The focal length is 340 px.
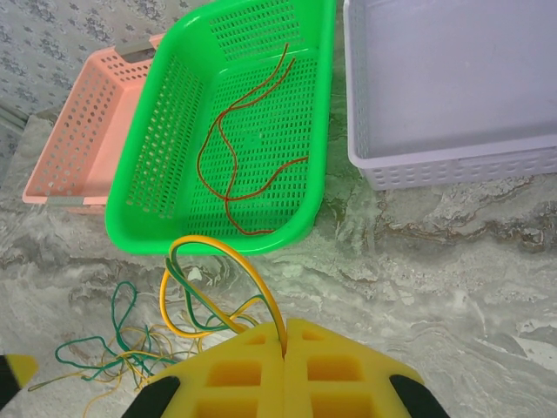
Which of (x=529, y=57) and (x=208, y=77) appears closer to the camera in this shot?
(x=529, y=57)

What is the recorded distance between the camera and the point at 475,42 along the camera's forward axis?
16.04 inches

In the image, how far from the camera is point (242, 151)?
1.569 feet

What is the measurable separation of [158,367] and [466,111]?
0.463 meters

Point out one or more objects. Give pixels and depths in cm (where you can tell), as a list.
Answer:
- red-orange cable (228, 198)
- green basket (144, 174): 43.9 cm
- purple basket (452, 166): 31.5 cm
- pink basket (65, 148): 56.4 cm

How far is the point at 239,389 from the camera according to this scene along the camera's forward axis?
60 millimetres

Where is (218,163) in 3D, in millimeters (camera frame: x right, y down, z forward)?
(-88, -66, 488)

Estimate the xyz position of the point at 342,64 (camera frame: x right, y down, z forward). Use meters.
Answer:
(0.089, -0.206, 0.479)

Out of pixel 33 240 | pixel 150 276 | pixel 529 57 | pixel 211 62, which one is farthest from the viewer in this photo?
pixel 33 240

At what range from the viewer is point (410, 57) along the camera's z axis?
17.03 inches

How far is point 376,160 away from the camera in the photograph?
1.016ft

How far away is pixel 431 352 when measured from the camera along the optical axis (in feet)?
1.001

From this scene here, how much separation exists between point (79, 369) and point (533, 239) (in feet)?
1.802

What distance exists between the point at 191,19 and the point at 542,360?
0.577 meters

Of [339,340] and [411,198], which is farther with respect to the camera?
[411,198]

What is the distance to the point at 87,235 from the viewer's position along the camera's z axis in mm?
545

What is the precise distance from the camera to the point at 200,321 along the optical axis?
0.407 meters

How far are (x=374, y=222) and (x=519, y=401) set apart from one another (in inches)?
7.65
